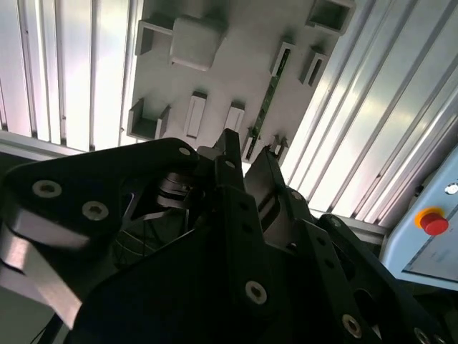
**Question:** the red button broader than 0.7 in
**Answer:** Yes.

